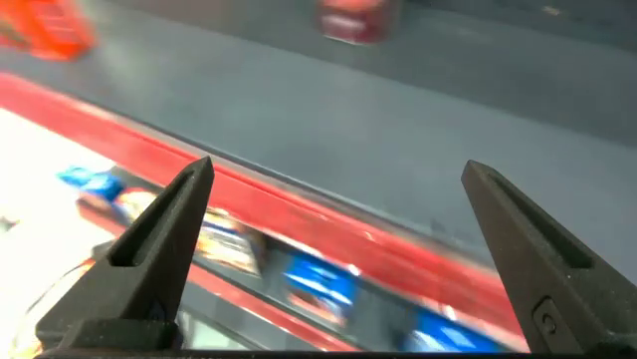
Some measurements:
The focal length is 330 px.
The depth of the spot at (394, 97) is 0.317 m.
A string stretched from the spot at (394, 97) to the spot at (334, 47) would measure 0.098 m.
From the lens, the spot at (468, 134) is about 0.292 m away.
